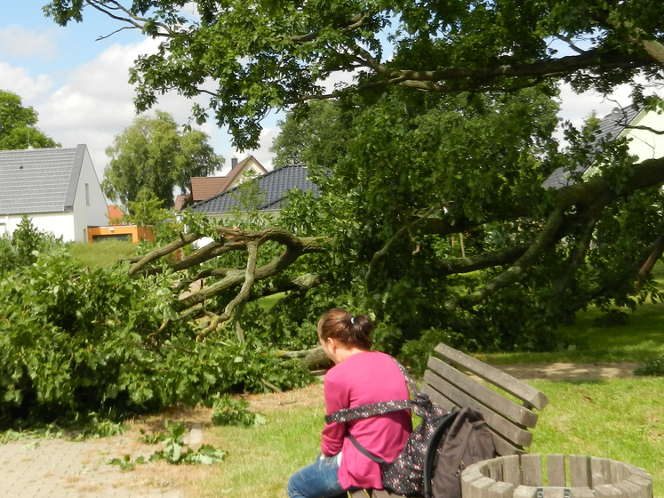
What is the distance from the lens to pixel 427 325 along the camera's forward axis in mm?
13520

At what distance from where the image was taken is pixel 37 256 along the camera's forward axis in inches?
429

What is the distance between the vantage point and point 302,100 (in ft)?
56.0

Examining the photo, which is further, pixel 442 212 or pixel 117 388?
pixel 442 212

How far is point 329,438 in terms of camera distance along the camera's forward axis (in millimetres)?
5098

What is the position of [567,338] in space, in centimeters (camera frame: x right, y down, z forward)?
(325, 123, 1458)

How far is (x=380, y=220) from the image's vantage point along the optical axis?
1334cm

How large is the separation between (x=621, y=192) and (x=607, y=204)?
261 millimetres

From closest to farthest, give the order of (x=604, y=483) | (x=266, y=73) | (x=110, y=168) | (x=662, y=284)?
(x=604, y=483) → (x=266, y=73) → (x=662, y=284) → (x=110, y=168)

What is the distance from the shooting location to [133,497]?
7.38 metres

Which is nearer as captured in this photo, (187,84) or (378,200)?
(378,200)

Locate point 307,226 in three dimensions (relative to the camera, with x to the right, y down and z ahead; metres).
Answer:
(-0.35, -0.31, 14.20)

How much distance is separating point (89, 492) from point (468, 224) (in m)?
7.75

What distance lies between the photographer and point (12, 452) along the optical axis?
9.16 m

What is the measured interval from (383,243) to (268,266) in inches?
60.3

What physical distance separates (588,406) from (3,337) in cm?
530

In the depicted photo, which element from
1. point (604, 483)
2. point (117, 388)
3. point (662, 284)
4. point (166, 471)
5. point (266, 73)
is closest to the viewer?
point (604, 483)

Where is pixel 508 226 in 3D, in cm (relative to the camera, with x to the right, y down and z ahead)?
(248, -33, 1484)

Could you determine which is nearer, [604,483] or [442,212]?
[604,483]

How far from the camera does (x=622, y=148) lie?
1507 cm

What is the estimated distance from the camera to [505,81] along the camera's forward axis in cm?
1648

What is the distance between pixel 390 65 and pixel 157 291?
23.4ft

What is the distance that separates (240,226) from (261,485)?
661 centimetres
